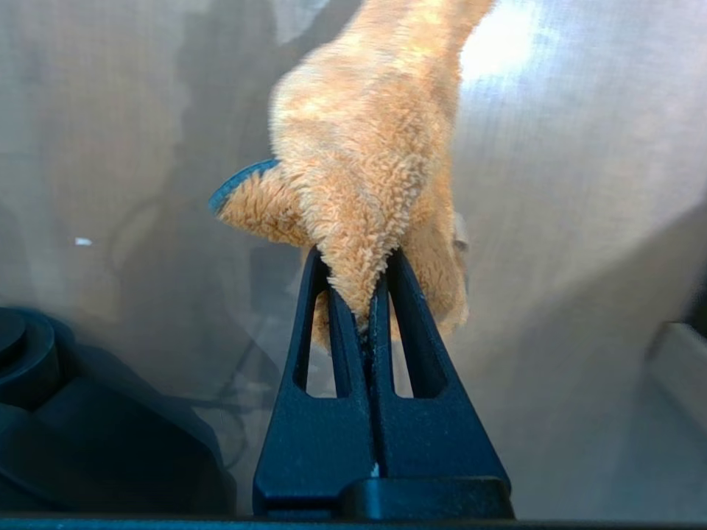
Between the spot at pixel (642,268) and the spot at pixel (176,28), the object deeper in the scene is the spot at pixel (642,268).
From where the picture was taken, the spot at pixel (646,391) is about 0.52 m away.
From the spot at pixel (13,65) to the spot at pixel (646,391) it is 0.67 m.
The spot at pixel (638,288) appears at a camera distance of 0.46 m.
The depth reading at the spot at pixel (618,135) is 0.40 m.
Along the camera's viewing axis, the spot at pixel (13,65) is 0.37 m out.
